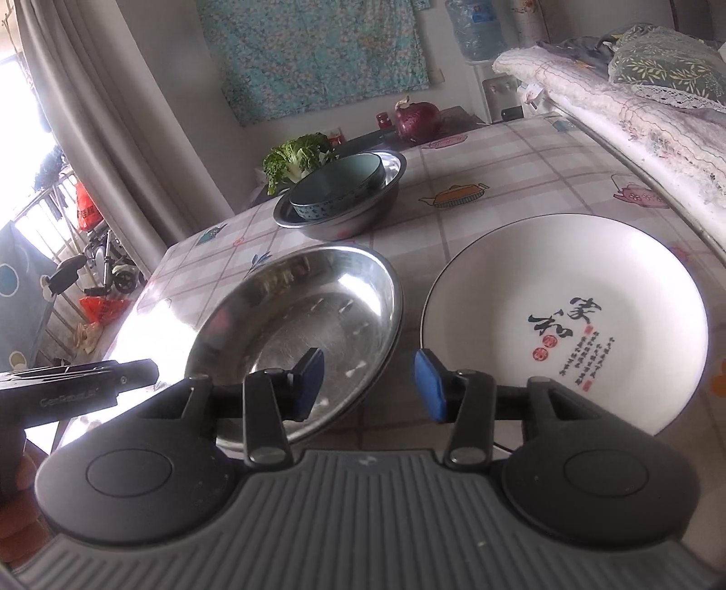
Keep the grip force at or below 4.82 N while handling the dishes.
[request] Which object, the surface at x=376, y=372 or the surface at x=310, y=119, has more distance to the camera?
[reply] the surface at x=310, y=119
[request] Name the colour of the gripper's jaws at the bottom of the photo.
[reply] Black or dark grey
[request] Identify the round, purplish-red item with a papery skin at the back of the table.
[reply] A red onion
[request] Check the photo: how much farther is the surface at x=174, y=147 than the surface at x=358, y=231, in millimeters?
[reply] around 1121 mm
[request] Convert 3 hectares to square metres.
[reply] 3 hectares is 30,000 square metres.
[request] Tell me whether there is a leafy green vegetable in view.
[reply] Yes, there is a leafy green vegetable near the back of the table.
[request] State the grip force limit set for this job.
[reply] 4.82 N
